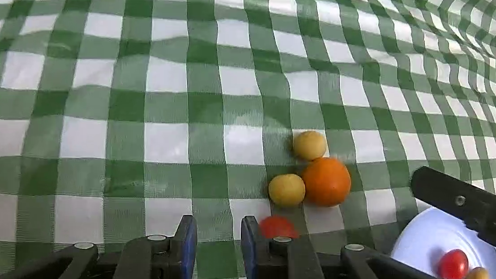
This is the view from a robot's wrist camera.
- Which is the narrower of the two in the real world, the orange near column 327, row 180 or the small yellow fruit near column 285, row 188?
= small yellow fruit
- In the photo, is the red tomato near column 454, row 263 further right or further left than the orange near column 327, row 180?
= right
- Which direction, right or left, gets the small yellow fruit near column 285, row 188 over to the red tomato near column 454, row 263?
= right
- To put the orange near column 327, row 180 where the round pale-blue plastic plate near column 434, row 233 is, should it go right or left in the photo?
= right
